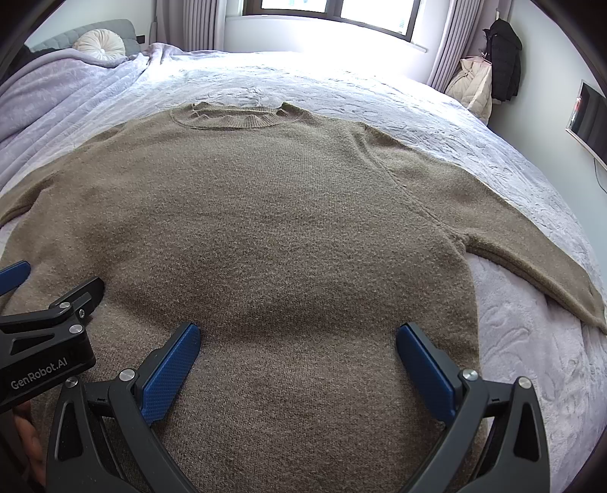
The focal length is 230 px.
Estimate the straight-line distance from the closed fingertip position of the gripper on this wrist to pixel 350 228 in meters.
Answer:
0.06

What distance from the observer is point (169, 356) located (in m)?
0.07

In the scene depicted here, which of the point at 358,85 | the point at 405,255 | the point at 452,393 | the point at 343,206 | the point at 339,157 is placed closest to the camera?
the point at 452,393

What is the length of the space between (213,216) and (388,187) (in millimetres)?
126

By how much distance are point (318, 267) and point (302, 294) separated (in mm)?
17

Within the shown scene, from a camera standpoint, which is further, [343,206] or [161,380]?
[343,206]

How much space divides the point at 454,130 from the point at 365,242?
41.5 centimetres

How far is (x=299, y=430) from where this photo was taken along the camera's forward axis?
7.4 centimetres

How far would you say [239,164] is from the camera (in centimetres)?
16.9

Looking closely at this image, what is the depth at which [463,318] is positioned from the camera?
0.10 metres

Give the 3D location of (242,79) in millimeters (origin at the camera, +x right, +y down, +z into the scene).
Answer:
(-124, -389, 389)

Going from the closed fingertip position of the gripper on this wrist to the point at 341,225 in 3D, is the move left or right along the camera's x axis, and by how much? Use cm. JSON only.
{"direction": "right", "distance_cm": 2.4}

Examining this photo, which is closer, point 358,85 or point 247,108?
point 247,108

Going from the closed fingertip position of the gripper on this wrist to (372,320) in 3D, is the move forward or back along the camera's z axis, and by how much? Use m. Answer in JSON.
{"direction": "back", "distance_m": 0.024}

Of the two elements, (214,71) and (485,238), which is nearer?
(485,238)

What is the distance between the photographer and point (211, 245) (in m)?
0.12

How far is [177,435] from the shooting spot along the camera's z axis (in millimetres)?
66

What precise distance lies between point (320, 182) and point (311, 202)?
0.02 metres

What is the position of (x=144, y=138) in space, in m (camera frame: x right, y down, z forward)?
(-0.177, -0.135, 0.197)

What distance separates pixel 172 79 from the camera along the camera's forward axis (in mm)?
449

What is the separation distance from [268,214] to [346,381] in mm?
102

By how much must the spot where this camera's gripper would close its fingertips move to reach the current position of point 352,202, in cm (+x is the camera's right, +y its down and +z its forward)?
(3.4, -7.2, 1.9)

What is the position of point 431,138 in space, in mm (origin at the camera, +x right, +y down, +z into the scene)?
(198, -175, 271)

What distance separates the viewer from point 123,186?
6.01 inches

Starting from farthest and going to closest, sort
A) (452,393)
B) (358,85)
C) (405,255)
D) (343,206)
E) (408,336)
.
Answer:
(358,85), (343,206), (405,255), (408,336), (452,393)

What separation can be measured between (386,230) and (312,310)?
0.07 meters

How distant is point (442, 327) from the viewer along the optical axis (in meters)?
0.10
